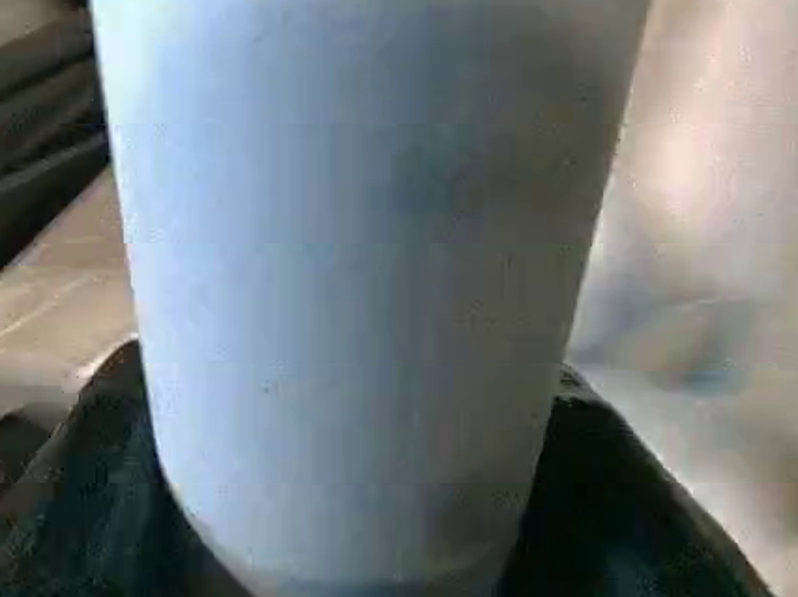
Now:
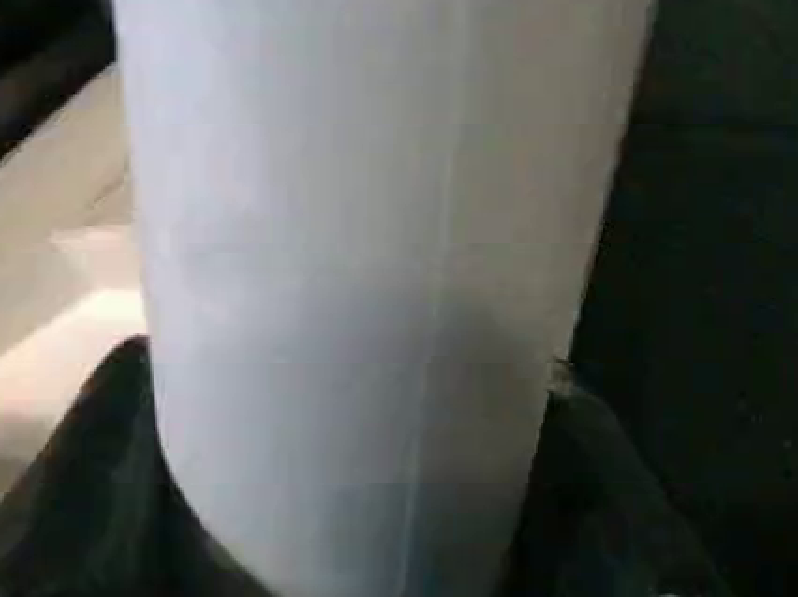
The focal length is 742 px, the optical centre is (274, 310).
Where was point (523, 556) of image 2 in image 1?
on the gripper
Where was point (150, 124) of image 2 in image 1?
moved
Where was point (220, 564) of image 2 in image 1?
on the gripper
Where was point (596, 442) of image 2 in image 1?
on the gripper
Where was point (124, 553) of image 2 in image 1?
on the gripper
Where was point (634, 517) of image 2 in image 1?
on the gripper
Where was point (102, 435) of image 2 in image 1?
on the gripper
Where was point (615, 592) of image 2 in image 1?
on the gripper
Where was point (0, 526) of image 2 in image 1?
on the gripper
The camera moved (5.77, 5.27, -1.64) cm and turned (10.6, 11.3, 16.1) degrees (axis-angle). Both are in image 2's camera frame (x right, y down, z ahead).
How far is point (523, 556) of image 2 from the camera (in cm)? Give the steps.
In image 1: it moves with the camera, so can't triangulate
Depth ~ 7.7 cm
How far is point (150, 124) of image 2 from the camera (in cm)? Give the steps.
In image 1: it moved, so can't triangulate
Depth ~ 5.5 cm
